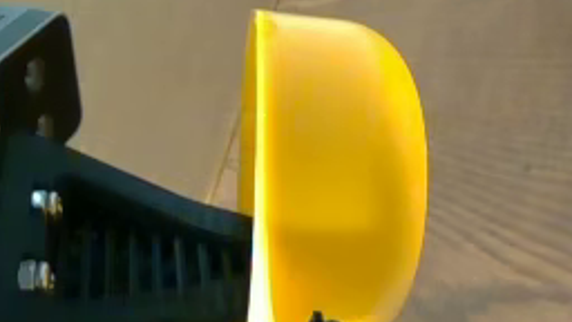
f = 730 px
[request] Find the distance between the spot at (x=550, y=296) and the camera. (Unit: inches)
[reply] That's 13.6 in.
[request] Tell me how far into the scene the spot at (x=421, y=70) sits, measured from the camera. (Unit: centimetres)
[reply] Roughly 51.5 cm from the viewpoint.
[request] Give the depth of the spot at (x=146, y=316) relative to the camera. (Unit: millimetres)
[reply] 127 mm or so.
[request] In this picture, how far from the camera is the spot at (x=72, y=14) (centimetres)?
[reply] It's roughly 79.8 cm from the lens.
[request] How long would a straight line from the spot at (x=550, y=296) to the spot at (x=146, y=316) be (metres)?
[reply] Around 0.265 m.
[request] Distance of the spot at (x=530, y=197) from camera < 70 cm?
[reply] yep
